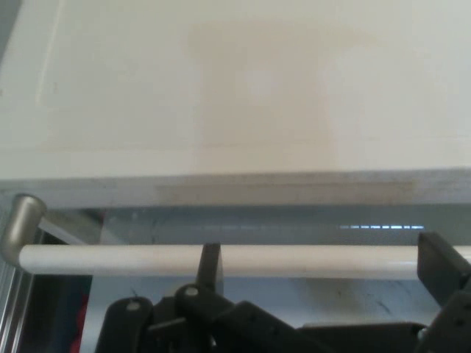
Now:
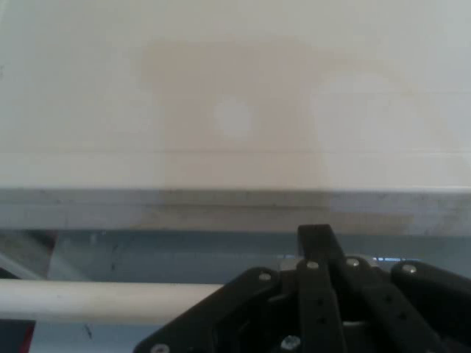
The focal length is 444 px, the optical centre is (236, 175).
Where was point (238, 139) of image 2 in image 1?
[233, 133]
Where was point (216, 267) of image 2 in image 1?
[239, 236]
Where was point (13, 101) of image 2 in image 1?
[65, 110]
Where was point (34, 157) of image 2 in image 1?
[83, 153]
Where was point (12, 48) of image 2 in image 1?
[60, 67]
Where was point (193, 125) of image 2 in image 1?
[200, 123]
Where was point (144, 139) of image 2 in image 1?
[163, 136]
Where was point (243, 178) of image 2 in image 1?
[237, 163]
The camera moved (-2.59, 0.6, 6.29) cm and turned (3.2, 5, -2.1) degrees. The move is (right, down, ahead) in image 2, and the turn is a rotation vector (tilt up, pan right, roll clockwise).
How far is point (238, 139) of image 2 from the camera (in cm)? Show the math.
Match in image 1: (233, 133)
Lens distortion: small
Corrected for the turn = (233, 133) rotated by (-3.2, -5, 2.1) degrees = (195, 157)
Disparity in x = 195 − 238 = -43 px
Pixels from centre = 195 − 236 = -41 px
Depth = (focal length × move right − pixels from centre × move ahead) / disparity = (444 × (-2.59) − (-41) × 6.29) / (-43) = (-1149.96 − (-257.89)) / (-43) = -892.07 / (-43) = 20.7 cm
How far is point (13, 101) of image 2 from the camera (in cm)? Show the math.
Match in image 1: (65, 110)
Lens distortion: small
Corrected for the turn = (65, 110) rotated by (-3.2, -5, 2.1) degrees = (22, 126)
Disparity in y = 126 − 101 = 25 px
Pixels from centre = 126 − 175 = -49 px
Depth = (focal length × move down − pixels from centre × move ahead) / disparity = (444 × 0.6 − (-49) × 6.29) / 25 = (266.4 − (-308.21)) / 25 = 574.61 / 25 = 23.0 cm
